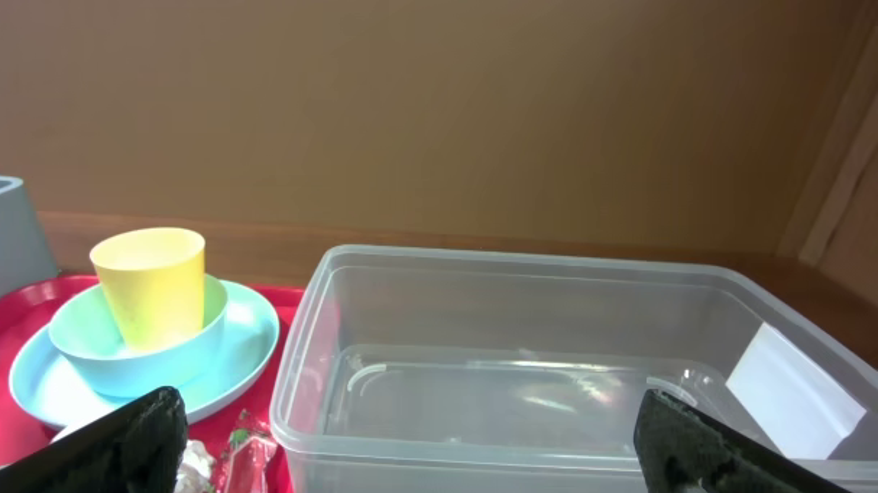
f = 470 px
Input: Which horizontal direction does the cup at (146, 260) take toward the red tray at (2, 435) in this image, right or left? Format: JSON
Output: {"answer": "left"}
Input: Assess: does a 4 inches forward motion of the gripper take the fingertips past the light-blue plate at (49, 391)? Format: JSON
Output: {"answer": false}
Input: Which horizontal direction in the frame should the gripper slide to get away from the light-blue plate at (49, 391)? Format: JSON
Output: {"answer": "right"}
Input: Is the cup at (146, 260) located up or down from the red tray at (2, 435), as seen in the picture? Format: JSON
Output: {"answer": "up"}
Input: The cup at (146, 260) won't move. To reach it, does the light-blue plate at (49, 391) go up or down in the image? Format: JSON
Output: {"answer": "up"}
